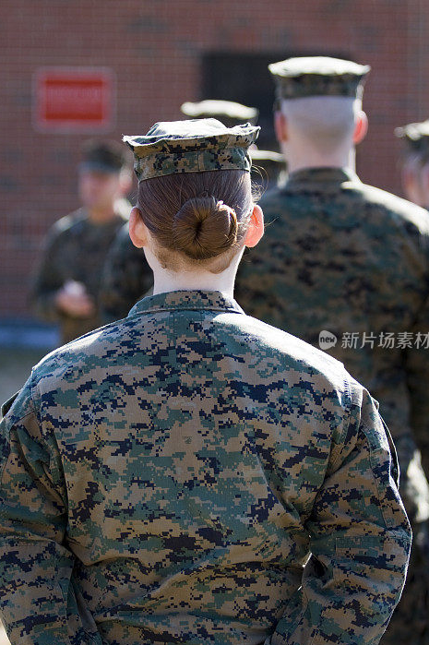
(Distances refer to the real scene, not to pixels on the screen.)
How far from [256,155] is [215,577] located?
5665mm

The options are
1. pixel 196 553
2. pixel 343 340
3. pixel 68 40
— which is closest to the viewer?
pixel 196 553

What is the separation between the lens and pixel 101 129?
80.6 ft

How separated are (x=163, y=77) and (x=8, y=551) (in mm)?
21130

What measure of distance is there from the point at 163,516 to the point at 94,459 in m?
0.17

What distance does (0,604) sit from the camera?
367cm

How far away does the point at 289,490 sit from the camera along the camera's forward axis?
3.68m

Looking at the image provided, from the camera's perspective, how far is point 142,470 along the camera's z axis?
365 centimetres

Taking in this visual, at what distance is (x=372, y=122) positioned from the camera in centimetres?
2485

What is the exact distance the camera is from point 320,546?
3.80 m

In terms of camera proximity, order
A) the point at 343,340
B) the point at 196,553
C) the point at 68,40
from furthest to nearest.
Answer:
the point at 68,40
the point at 343,340
the point at 196,553

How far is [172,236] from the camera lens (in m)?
3.71

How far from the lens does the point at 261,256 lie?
6.45 meters

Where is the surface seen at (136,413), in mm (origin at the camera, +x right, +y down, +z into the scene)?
(-141, 164, 3667)

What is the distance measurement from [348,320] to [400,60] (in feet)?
61.9

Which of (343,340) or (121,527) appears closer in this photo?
(121,527)

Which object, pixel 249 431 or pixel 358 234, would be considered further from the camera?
pixel 358 234

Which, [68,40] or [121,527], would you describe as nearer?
[121,527]

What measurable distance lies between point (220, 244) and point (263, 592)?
64cm

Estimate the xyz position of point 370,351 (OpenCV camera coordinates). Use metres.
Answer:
(0.49, 0.09, 6.44)

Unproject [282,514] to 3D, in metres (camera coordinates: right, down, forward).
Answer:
(0.12, 0.35, 3.69)

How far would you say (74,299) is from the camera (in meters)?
11.5

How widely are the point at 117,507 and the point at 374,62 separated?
2160cm
